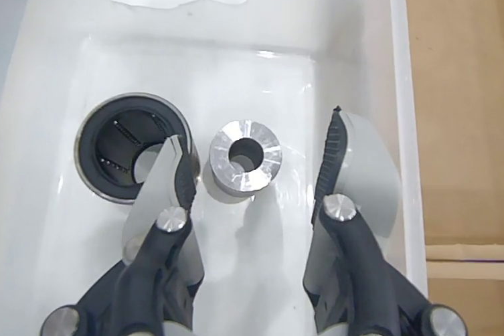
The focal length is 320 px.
How wide is the small metal cylinder near column 244, row 149 where the fingers would close on it?
=> 4.0 centimetres.
